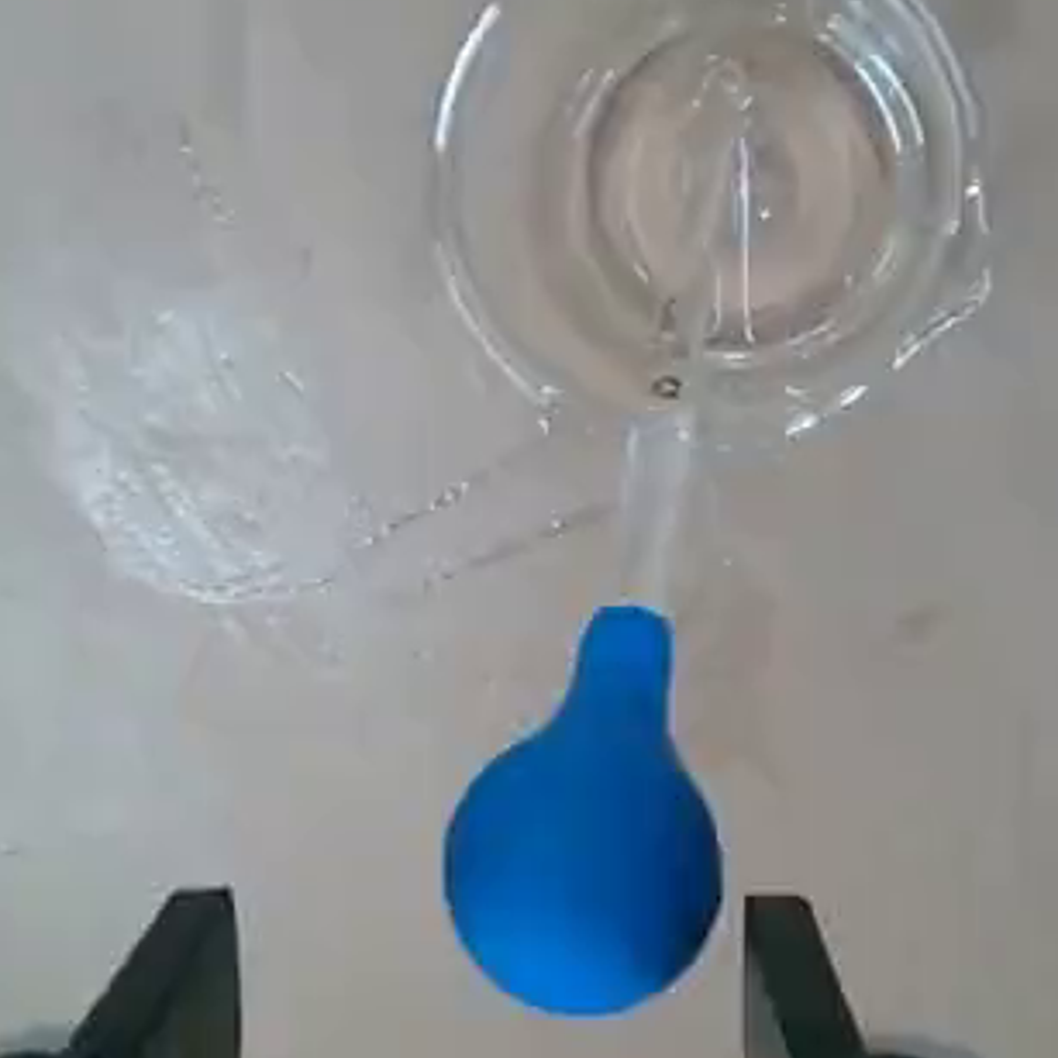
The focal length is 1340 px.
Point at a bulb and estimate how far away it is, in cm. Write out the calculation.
Pixel: (584, 856)
Endpoints: (444, 848), (696, 790)
Span in pixels = sqrt((696 - 444)^2 + (848 - 790)^2) = 259 px
Physical span ≈ 3.1 cm
Depth = focal length * physical span / span in pixels = 1340 * 3.1 / 259 = 16.0 cm
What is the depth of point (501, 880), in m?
0.149
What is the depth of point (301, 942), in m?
0.399
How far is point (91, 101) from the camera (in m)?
0.360
